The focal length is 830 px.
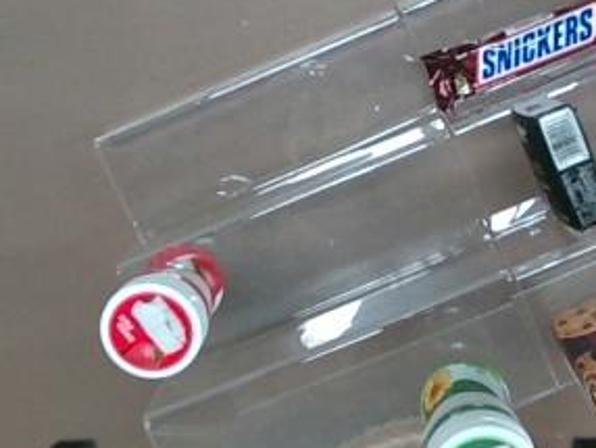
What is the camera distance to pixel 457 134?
0.557m

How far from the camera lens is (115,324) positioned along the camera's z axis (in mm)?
425

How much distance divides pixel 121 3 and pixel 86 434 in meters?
0.315

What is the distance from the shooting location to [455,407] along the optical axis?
0.363 m

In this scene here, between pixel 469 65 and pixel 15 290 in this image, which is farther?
pixel 15 290

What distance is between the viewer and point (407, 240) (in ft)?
1.947

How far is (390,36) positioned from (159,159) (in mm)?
183

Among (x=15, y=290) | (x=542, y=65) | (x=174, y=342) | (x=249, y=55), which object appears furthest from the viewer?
(x=15, y=290)

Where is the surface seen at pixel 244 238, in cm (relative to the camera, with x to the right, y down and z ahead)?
(-3.7, 1.0, 59.8)

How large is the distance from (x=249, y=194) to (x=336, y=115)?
83 mm

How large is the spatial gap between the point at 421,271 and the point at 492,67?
0.166 m

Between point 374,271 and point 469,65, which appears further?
point 374,271

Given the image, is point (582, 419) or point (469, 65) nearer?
point (469, 65)

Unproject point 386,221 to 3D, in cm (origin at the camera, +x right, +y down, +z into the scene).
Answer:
(6.4, -0.2, 59.3)

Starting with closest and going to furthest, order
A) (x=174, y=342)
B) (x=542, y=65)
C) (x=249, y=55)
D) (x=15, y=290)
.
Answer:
1. (x=174, y=342)
2. (x=542, y=65)
3. (x=249, y=55)
4. (x=15, y=290)

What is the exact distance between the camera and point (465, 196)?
584mm

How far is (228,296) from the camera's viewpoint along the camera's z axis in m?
0.607

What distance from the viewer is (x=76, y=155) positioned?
59.9 cm

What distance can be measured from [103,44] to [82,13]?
0.025 m

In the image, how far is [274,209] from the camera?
1.930 ft

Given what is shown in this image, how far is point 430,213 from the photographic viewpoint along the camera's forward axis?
58.8 centimetres

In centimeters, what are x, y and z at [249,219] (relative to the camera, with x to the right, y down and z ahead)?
(-3.4, -0.3, 59.1)

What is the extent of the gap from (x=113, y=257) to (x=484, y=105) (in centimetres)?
28.4
